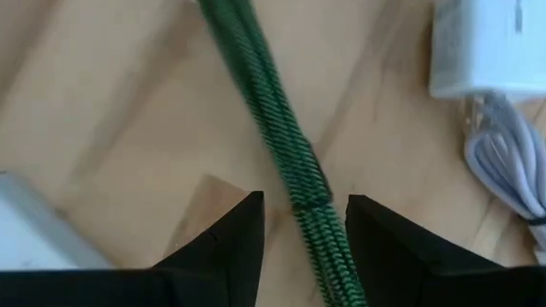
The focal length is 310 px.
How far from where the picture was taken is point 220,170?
131 millimetres

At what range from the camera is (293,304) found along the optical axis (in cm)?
13.2

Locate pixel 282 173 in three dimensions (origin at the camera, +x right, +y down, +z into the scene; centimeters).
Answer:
(0.4, 0.8, 12.4)

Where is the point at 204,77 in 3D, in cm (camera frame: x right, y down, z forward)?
(-2.9, -3.2, 13.0)

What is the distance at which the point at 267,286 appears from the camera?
131mm

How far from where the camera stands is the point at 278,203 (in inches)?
5.17

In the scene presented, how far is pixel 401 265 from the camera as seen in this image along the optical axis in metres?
0.066

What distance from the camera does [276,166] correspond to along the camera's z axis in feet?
0.419

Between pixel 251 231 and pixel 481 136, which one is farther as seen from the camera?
pixel 481 136

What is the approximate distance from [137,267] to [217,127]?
0.068 meters

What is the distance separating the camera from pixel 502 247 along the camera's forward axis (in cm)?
13.4

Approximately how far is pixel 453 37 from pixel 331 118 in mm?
55

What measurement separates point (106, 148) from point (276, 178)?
7.2 centimetres

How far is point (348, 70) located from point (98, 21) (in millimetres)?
107

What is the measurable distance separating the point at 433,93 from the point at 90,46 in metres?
0.145

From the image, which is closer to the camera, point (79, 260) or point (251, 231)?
point (251, 231)

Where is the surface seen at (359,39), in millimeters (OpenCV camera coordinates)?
(38, -50, 132)

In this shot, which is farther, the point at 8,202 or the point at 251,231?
the point at 8,202

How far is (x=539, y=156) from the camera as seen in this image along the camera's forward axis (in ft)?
0.385

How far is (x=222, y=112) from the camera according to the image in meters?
0.131

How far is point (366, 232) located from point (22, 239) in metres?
0.133
